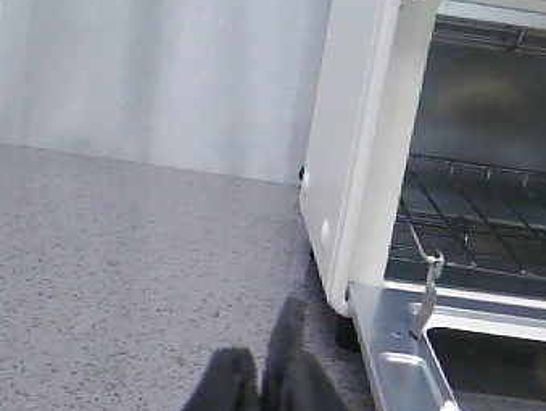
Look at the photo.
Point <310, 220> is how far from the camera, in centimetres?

51.5 cm

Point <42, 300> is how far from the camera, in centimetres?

42.5 cm

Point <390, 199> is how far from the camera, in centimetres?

38.3 cm

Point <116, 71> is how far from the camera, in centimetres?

75.6 cm

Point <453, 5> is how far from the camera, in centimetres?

35.8 cm

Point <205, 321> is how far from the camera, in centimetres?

43.0 cm

